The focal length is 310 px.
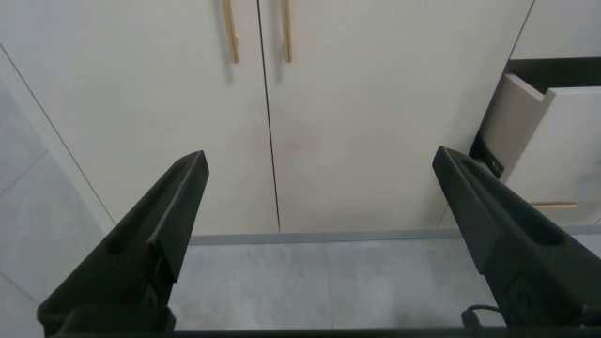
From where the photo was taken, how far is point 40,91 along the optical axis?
0.506 metres

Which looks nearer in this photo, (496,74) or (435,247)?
(496,74)

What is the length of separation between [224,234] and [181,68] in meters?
0.419

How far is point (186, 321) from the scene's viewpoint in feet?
2.338

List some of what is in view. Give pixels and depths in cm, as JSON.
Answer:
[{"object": "cabinet doors", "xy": [272, 103], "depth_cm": 52.7}]

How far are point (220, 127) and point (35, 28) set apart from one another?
297mm

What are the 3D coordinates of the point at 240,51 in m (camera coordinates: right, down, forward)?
(-0.088, -0.190, 0.467)

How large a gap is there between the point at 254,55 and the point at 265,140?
0.160 meters

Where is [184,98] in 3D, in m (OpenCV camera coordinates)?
(-0.193, -0.130, 0.517)

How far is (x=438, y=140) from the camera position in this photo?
0.588 metres

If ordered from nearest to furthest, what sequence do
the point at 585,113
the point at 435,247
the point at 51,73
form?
the point at 585,113 < the point at 51,73 < the point at 435,247

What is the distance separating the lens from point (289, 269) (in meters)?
0.814

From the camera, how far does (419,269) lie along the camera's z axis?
2.632 ft

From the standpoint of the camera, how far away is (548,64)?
1.622ft

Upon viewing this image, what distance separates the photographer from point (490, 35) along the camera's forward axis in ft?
1.510

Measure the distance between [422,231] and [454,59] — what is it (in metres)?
0.511

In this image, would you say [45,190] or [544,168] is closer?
[544,168]

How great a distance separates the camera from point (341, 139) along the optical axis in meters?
0.579
